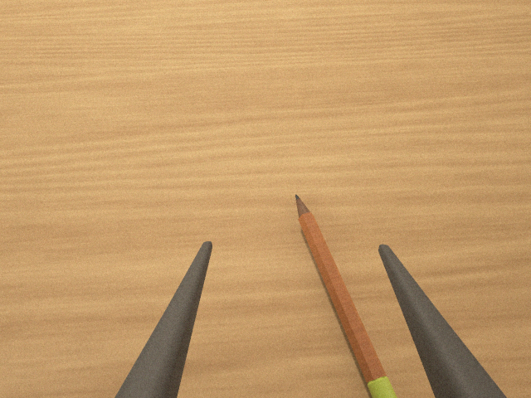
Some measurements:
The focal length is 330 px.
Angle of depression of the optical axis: 55 deg
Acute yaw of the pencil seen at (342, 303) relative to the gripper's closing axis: 72 deg
